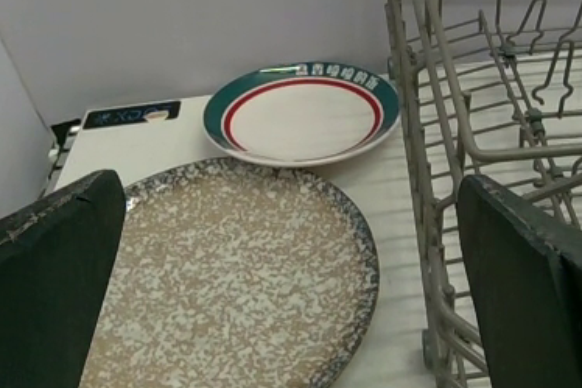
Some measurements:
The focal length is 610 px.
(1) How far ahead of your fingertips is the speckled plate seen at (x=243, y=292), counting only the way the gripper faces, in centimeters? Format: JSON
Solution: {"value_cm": 11.4}
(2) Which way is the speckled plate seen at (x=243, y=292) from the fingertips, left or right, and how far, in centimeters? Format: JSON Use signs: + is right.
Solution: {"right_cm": -4.6}
